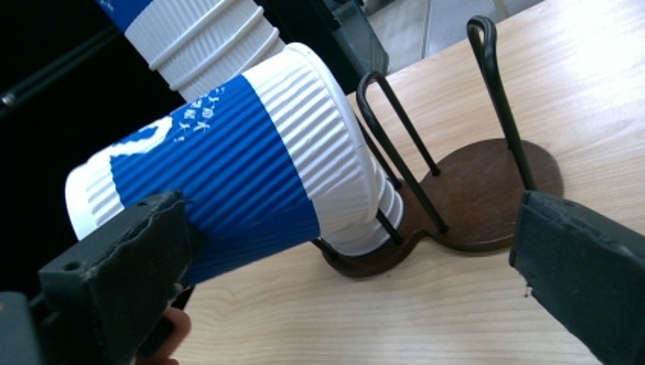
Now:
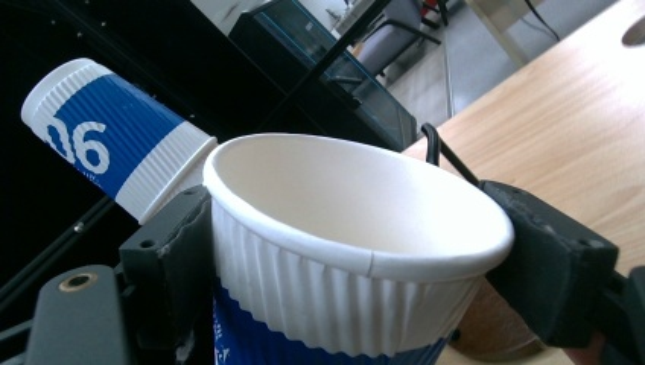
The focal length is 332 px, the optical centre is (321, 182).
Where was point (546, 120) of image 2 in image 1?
[552, 57]
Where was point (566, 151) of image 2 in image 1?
[567, 86]
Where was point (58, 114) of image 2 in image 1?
out of view
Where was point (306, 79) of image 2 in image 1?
out of view
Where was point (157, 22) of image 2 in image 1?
out of view
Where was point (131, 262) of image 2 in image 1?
on the gripper
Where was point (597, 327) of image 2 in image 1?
on the gripper
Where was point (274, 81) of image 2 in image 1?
out of view
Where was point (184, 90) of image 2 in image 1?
out of view
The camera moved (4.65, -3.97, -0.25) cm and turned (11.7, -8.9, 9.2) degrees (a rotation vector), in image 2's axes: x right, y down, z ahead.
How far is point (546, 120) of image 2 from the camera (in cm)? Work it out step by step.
Same point in image 1: (552, 57)
Lens distortion: small
With the camera's turn undone = (552, 57) rotated by (-11.7, 8.9, -9.2) degrees = (598, 79)
Disparity in x = 598 - 546 = 52 px
Pixels from centre = 598 - 321 = 277 px
Depth = (focal length * move right - pixels from centre * move ahead) / disparity = (332 * 4.65 - 277 * (-0.25)) / 52 = (1543.8 - (-69.25)) / 52 = 1613.05 / 52 = 31.0 cm
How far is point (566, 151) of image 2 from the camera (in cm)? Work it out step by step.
Same point in image 1: (567, 86)
Lens distortion: small
With the camera's turn undone = (567, 86) rotated by (-11.7, 8.9, -9.2) degrees = (625, 103)
Disparity in x = 625 - 566 = 59 px
Pixels from centre = 625 - 321 = 304 px
Depth = (focal length * move right - pixels from centre * move ahead) / disparity = (332 * 4.65 - 304 * (-0.25)) / 59 = (1543.8 - (-76)) / 59 = 1619.8 / 59 = 27.5 cm
